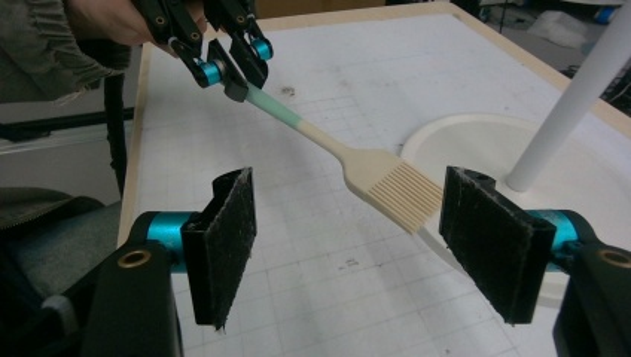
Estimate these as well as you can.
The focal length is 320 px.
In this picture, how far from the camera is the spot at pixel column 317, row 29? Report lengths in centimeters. I'd estimate 52.7 centimetres.
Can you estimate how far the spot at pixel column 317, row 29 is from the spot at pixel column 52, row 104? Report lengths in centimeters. About 152.5 centimetres.
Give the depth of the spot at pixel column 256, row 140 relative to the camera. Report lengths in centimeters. Roughly 33.8 centimetres.
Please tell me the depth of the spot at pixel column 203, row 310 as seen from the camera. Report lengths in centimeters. The spot at pixel column 203, row 310 sits about 7.1 centimetres away.
